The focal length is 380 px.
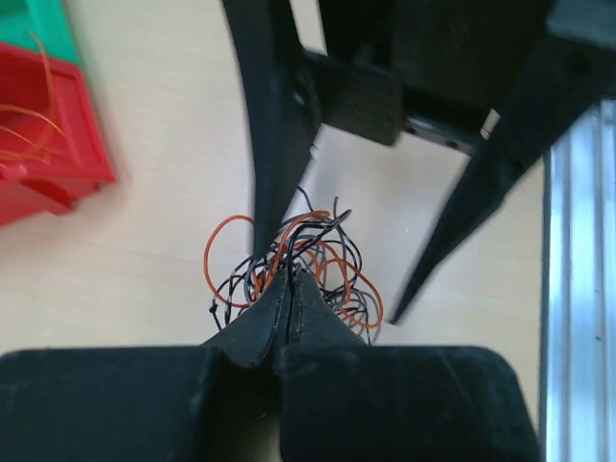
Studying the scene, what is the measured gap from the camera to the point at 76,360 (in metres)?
0.034

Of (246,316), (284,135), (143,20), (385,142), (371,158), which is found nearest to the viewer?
(246,316)

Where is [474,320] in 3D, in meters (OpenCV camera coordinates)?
(0.137, 0.071, 0.313)

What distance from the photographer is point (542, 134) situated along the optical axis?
10.0 centimetres

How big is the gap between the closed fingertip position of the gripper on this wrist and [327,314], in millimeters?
52

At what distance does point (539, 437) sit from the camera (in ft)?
0.960

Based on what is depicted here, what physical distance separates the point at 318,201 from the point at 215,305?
126 millimetres

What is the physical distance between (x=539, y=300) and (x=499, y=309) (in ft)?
0.120

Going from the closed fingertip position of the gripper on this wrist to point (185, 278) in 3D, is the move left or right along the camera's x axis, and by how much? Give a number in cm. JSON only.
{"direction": "left", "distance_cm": 10.1}

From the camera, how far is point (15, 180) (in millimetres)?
261

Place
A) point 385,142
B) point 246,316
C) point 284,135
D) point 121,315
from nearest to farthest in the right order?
point 246,316 < point 284,135 < point 385,142 < point 121,315

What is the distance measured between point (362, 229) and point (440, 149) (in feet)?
0.353

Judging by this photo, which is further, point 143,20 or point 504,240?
point 143,20

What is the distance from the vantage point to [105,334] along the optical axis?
307 millimetres

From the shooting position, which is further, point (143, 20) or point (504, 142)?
point (143, 20)

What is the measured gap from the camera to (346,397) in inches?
1.25

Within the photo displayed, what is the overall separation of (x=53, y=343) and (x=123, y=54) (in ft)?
0.915

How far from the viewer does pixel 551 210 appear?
0.337 m

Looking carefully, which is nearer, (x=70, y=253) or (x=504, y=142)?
(x=504, y=142)

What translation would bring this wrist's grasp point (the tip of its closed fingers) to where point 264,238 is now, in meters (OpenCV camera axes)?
(-0.016, -0.015, 0.027)

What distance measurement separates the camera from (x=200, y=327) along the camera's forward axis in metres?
0.310

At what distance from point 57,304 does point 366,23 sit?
0.322m

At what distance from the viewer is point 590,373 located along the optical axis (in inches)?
11.96

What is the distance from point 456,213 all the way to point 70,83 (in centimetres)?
34.8

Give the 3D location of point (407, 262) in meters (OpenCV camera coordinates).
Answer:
(0.083, 0.022, 0.325)

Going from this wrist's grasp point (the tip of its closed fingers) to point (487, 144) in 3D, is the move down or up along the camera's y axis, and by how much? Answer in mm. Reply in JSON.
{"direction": "up", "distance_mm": 43}

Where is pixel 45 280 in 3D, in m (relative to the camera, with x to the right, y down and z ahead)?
(-0.226, 0.038, 0.317)
